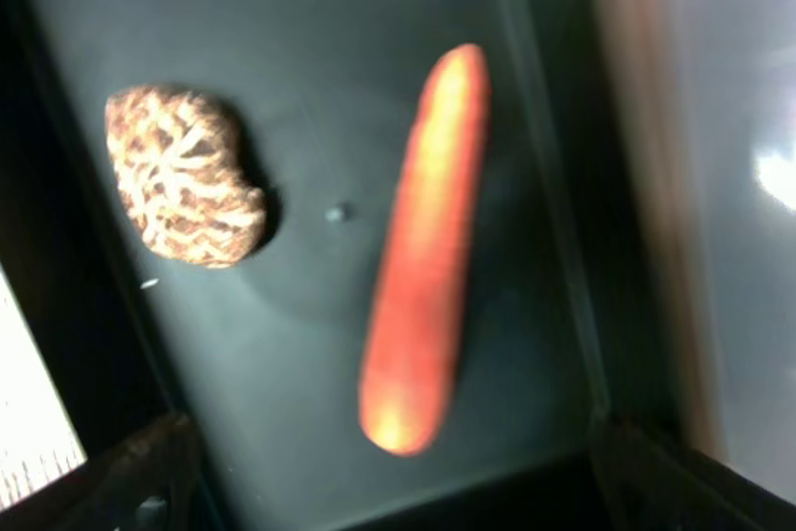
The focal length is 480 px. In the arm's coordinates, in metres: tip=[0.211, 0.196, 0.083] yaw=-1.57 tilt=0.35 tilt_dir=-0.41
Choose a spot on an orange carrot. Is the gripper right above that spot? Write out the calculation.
Orange carrot: pixel (412, 353)
Going straight down, the gripper lands at: (360, 322)
Offset right in the image ≈ 0.019 m
Offset up in the image ≈ -0.010 m
Image right, in the arm's axes = (cos(yaw), sin(yaw)) = (cos(-1.57), sin(-1.57)) = (0.001, -1.000)
Image up, in the arm's axes = (-sin(yaw), cos(yaw)) = (1.000, 0.001)
Move = offset right × image right + offset up × image up = 0.019 × (0.001, -1.000) + (-0.010) × (1.000, 0.001) = (-0.010, -0.019) m
Target = tip + move = (0.211, 0.196) + (-0.010, -0.019) = (0.201, 0.177) m
Distance to move = √((-0.010)² + (-0.019)²) = 0.021 m
Lined up (within 0.02 m)? 0.021 ≥ 0.02, so no
